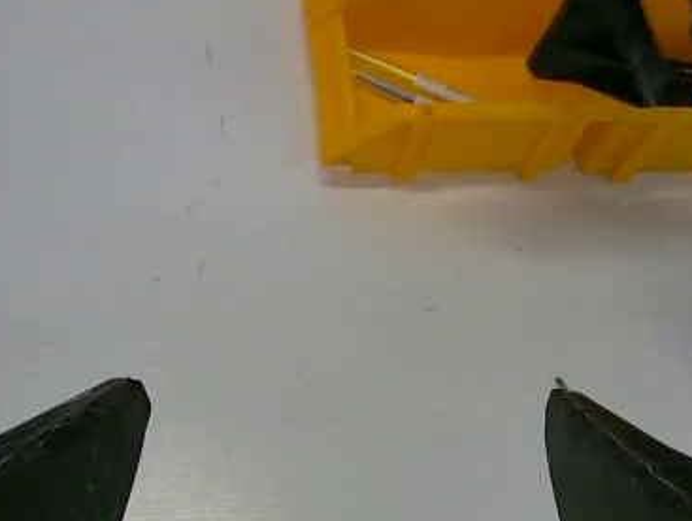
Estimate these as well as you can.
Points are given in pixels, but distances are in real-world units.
Give me the direct distance from pixel (174, 267) to pixel (530, 301).
Answer: About 0.224 metres.
Tell me how far into the scene pixel (589, 459) sits, measured from the camera.
Answer: Approximately 0.116 metres.
what depth is pixel (425, 329) at
Answer: 0.454 metres, roughly.
Based on this photo, what's the distance between pixel (425, 329) and pixel (589, 459)?
Answer: roughly 0.338 metres
depth from camera for pixel (242, 461)
Answer: Roughly 0.402 metres.
Roughly how far is pixel (527, 285) from pixel (532, 410) in the actual scene?
Answer: I get 0.083 metres.
From the camera, how far is pixel (532, 410)?
Answer: Depth: 0.441 metres.
